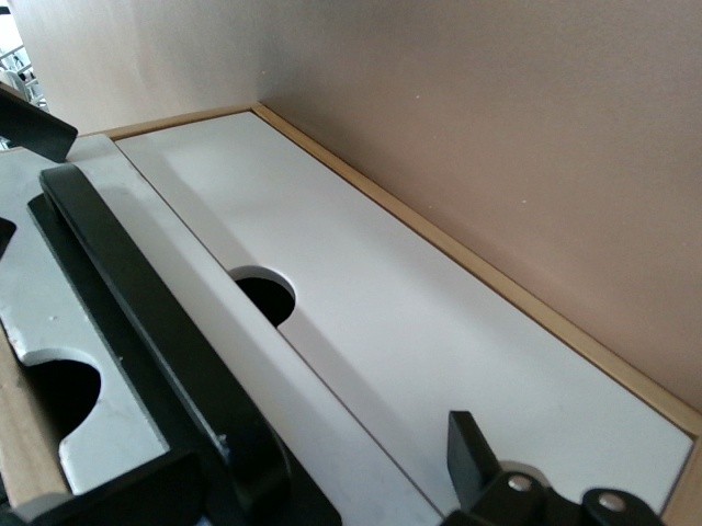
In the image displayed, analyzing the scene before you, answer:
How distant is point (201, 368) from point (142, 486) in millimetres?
34

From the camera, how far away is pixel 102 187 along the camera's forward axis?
218 millimetres

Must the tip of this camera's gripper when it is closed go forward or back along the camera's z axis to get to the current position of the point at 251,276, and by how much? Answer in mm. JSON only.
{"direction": "forward", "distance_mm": 37}

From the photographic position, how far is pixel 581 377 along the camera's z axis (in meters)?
0.173

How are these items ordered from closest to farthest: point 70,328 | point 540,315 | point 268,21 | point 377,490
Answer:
1. point 377,490
2. point 70,328
3. point 540,315
4. point 268,21

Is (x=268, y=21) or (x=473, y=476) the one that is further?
(x=268, y=21)

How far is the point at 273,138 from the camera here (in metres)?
0.290

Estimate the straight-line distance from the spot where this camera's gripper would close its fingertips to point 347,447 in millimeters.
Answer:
29

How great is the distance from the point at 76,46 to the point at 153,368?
719mm

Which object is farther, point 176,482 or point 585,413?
point 585,413

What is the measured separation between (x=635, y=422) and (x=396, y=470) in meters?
0.098

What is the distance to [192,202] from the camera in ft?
0.748

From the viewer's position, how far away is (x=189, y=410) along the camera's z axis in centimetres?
12.0

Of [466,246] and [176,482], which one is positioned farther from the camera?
[466,246]

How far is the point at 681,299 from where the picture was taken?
153mm

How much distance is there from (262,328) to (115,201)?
11.1 cm

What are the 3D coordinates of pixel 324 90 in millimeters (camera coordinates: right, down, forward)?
(-18, -105, 255)

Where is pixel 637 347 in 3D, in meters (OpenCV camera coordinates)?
(0.117, 0.034, 0.174)

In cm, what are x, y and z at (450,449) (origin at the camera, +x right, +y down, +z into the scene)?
(3.2, 6.2, 14.1)

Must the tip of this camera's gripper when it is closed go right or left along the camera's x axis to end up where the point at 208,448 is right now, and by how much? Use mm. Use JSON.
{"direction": "left", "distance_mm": 31}

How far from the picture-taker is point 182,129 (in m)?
0.285

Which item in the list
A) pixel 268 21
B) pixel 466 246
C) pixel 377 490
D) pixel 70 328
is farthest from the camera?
pixel 268 21

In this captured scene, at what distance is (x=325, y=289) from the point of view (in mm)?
193

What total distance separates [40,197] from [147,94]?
346mm

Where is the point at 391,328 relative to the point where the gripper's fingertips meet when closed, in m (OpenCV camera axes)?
(0.027, -0.033, 0.017)

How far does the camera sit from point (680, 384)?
0.166 m

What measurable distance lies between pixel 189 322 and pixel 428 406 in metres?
0.090
